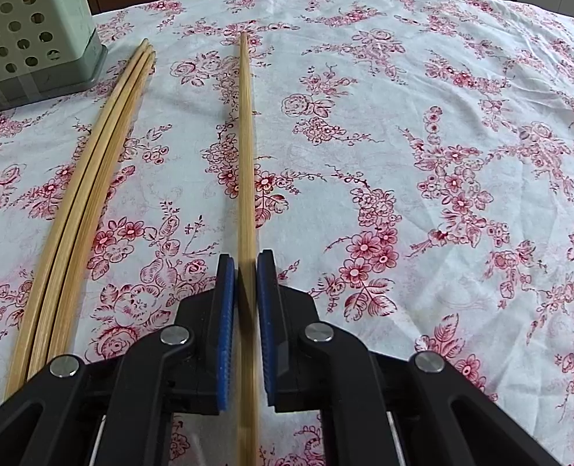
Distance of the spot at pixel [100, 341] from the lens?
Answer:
~11.7cm.
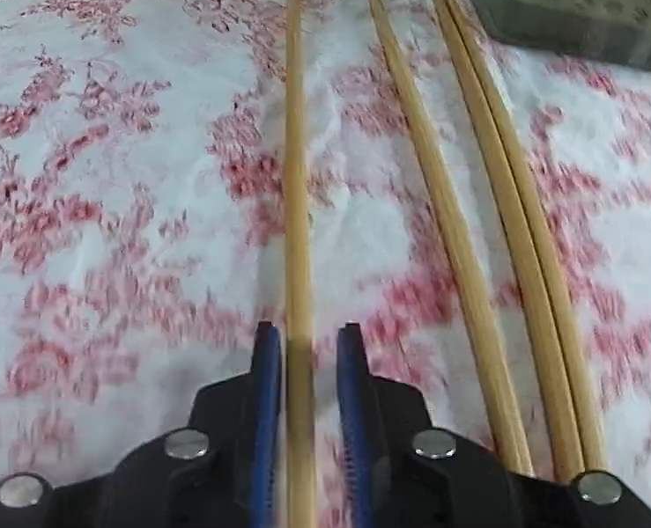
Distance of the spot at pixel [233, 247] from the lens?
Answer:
~14.9cm.
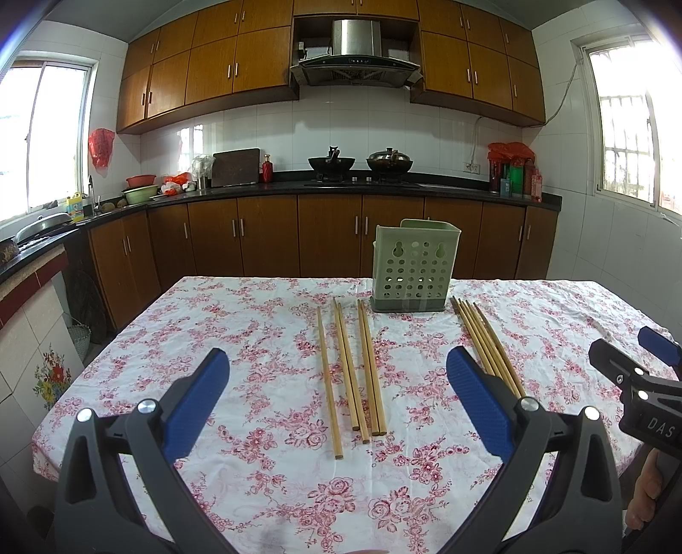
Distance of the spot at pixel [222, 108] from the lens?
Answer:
~166.9cm.
